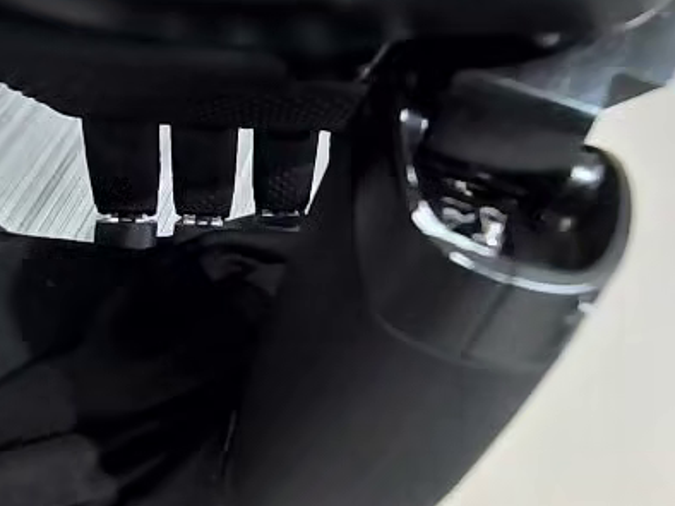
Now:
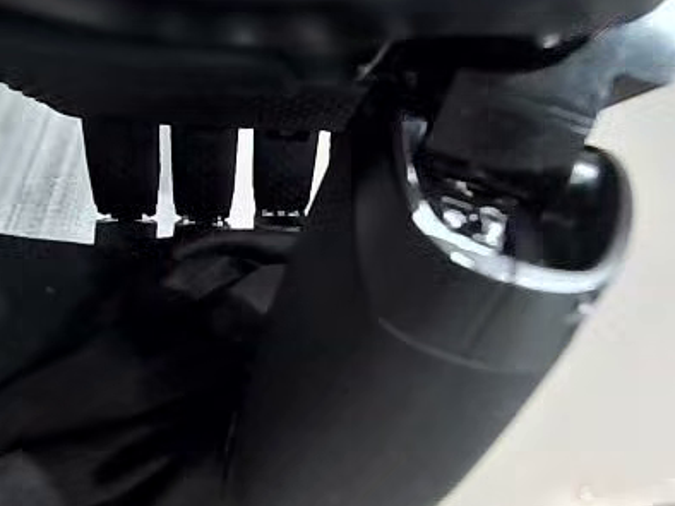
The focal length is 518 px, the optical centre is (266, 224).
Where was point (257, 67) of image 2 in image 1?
on the gripper
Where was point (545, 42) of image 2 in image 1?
on the gripper
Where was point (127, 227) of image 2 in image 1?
on the gripper
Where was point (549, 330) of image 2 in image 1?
on the gripper
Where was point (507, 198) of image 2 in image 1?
on the gripper
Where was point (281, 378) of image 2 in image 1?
on the gripper
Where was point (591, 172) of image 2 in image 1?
on the gripper
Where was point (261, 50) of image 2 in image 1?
on the gripper
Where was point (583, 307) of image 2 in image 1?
on the gripper
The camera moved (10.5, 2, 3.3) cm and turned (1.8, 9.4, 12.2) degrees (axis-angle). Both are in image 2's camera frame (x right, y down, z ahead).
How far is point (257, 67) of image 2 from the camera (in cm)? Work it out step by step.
Same point in image 1: it moves with the camera, so can't triangulate
Depth ~ 6.5 cm
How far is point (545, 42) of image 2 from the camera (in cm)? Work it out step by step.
Same point in image 1: it moves with the camera, so can't triangulate
Depth ~ 6.2 cm
